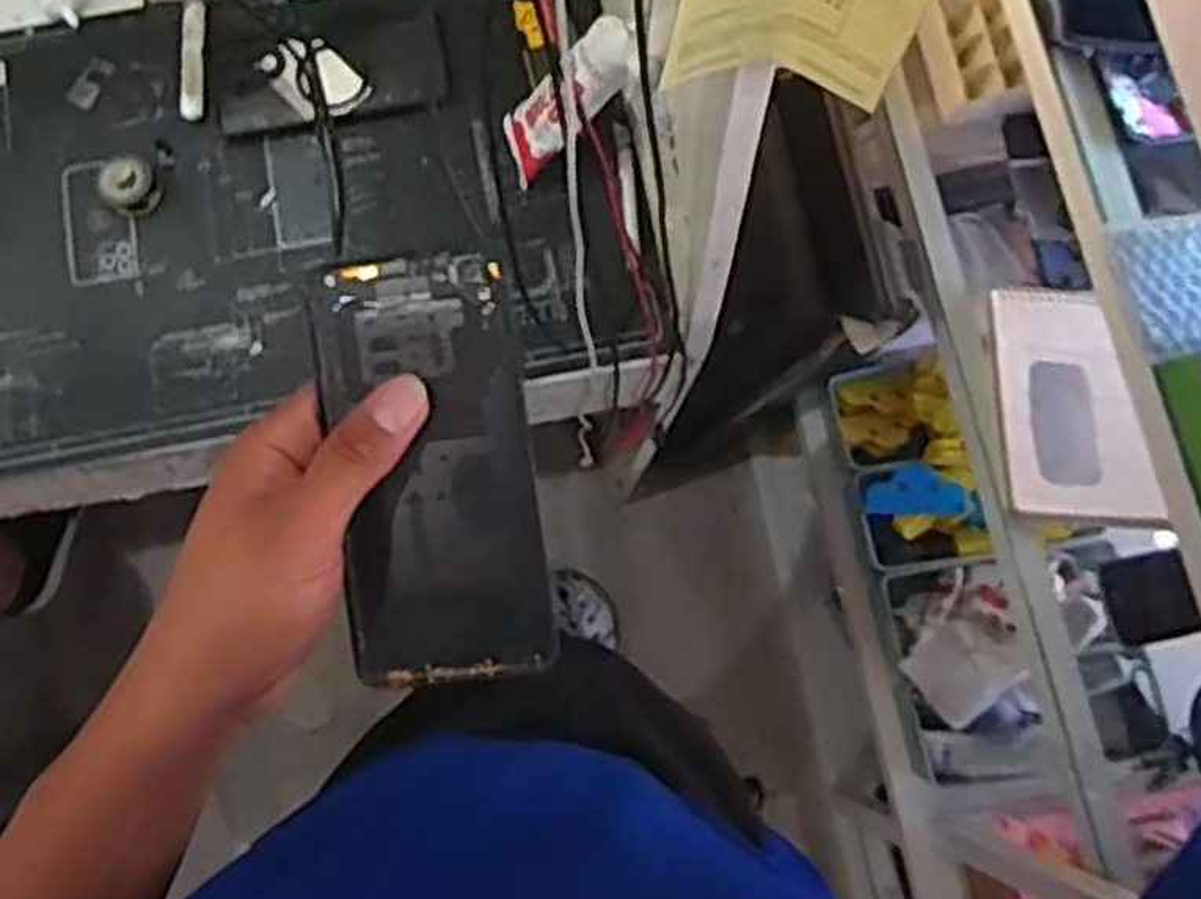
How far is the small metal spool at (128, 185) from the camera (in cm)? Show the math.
Edge pixels: (95, 185), (161, 185)
Real size across the line of sight ~ 4.6 cm
Size in pixels = 161 - 95 = 66 px
Focal length ~ 1100 px
Depth = focal length * real size / size in pixels = 1100 * 4.6 / 66 = 76.7 cm
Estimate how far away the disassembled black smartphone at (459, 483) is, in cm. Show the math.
Edge pixels: (403, 257), (459, 680)
Real size across the line of sight ~ 15.3 cm
Size in pixels = sqrt((459 - 403)**2 + (680 - 257)**2) = 427 px
Depth = focal length * real size / size in pixels = 1100 * 15.3 / 427 = 39.4 cm
